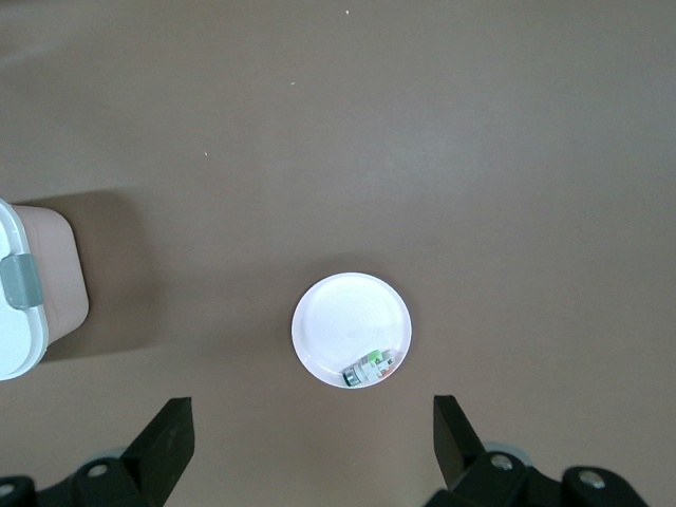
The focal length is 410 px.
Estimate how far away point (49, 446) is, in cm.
68.1
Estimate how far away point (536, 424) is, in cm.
65.9
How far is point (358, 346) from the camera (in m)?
0.64
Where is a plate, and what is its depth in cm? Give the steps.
Position in the image: (351, 316)
Opposite edges: (292, 330), (411, 330)
Size in the image = 411 - 292 = 119 px
Actual size ≈ 18.5 cm
Depth = focal length · actual size / size in the image = 410 · 18.5 / 119 = 63.7 cm
